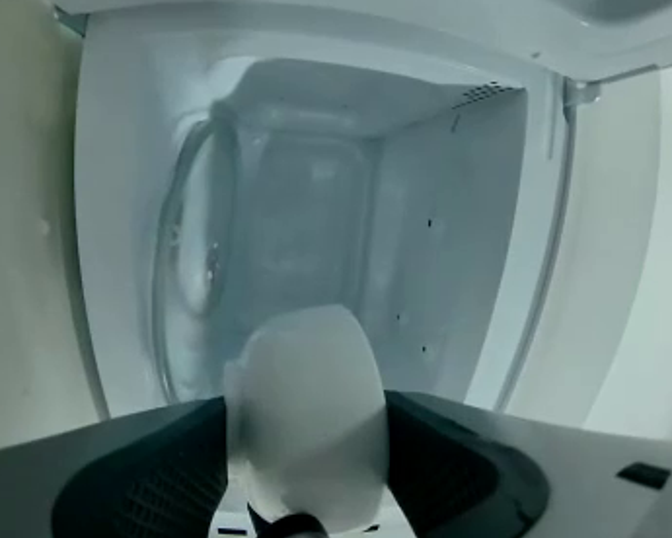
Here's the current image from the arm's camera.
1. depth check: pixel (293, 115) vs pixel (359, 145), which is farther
pixel (359, 145)
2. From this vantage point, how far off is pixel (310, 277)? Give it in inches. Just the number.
15.4
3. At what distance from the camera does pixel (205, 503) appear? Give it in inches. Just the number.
2.9
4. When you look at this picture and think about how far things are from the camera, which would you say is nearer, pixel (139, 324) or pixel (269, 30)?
pixel (269, 30)
